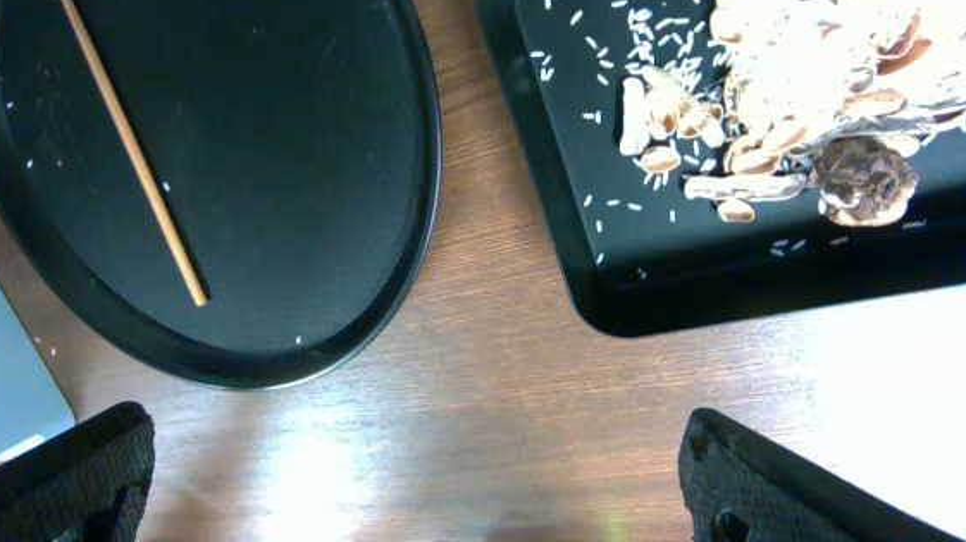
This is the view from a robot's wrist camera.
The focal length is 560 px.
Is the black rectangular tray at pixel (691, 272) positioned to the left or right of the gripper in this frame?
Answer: right
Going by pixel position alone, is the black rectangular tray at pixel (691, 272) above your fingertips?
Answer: yes
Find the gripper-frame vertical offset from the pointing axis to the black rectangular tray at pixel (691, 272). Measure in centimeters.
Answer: down by 6.6
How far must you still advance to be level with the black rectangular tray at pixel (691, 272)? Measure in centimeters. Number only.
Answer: 17.8
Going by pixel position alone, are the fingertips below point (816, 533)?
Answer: no
